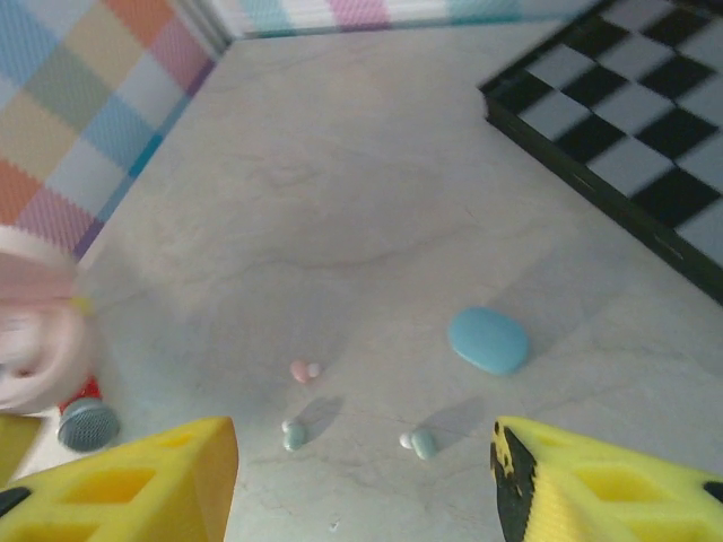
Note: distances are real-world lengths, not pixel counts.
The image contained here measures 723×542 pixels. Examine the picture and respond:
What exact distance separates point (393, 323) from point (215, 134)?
422mm

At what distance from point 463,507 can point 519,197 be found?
0.257 meters

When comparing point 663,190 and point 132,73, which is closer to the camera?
point 663,190

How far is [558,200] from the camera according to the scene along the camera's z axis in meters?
0.378

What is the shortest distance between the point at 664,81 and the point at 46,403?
1.444 feet

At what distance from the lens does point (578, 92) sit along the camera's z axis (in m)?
0.371

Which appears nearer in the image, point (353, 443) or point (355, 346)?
point (353, 443)

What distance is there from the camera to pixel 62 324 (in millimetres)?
148

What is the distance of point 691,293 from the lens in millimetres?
306

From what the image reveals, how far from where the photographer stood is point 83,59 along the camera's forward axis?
62.7 cm

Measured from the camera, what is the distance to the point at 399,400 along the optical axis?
1.161ft

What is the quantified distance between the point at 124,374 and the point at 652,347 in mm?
500

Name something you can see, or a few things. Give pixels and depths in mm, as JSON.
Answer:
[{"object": "blue case", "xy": [488, 339], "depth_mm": 322}, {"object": "pink earbud", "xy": [304, 369], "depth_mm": 392}]

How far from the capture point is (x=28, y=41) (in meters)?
0.573

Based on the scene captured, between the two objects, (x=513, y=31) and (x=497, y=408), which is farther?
(x=513, y=31)

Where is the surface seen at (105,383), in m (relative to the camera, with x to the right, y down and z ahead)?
(-0.281, 0.124, 0.494)

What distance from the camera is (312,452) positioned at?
1.190ft

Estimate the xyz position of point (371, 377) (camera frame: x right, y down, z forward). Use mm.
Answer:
(12, 88, 372)
